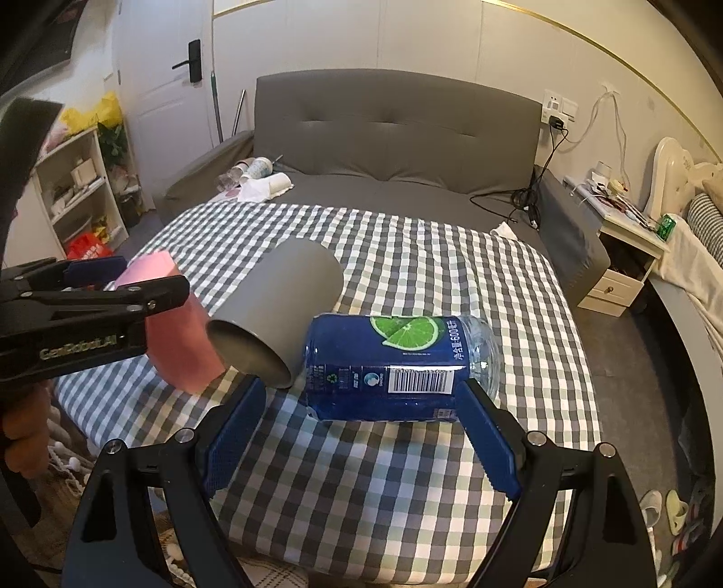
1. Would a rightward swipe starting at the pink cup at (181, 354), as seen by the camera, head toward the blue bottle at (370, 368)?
yes
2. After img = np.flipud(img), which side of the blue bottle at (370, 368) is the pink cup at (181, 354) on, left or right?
left
